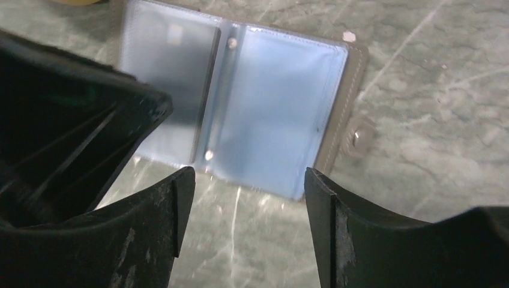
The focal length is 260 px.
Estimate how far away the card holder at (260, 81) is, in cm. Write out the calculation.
Real size ≈ 10.2 cm
Edges: (217, 176), (252, 24)
Apparent size = sqrt((252 - 217)^2 + (176 - 24)^2) = 156 px
Depth = focal length * real size / apparent size = 260 * 10.2 / 156 = 17.0 cm
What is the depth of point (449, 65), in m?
0.14
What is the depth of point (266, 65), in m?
0.16
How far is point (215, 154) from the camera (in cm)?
18.0
